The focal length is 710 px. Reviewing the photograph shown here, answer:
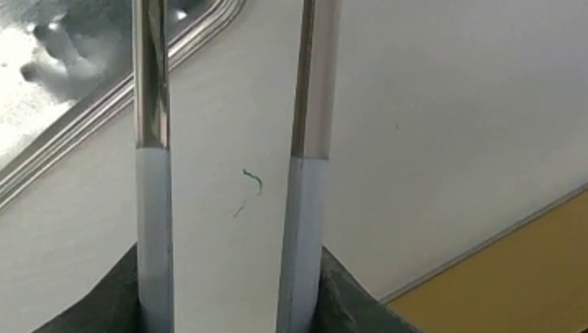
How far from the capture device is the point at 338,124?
0.785 ft

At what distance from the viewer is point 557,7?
0.238 m

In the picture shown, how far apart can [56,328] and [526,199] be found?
0.677 ft

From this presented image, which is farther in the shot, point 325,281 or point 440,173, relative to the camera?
point 440,173

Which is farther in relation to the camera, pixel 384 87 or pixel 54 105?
pixel 384 87

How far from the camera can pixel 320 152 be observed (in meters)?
0.105

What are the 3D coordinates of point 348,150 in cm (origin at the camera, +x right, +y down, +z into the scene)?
(1.8, -0.5, 24.3)

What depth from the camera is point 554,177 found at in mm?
262

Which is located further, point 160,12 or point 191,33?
point 191,33

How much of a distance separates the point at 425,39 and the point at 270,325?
11.7cm

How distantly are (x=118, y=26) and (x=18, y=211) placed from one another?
0.234 feet

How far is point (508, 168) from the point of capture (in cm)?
25.7

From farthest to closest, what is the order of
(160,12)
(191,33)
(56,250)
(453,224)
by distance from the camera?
(453,224) → (56,250) → (191,33) → (160,12)

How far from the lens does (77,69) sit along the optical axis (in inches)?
8.43

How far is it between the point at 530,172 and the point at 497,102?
0.031 meters

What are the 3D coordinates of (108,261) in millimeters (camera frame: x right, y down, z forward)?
(-65, 33, 243)

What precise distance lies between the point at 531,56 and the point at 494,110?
21mm

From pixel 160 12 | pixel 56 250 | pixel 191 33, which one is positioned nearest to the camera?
pixel 160 12

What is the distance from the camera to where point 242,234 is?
0.814 feet

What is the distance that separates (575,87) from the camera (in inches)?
9.86

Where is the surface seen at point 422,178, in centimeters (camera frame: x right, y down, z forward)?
(4.5, 0.4, 25.2)

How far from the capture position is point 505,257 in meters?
0.257
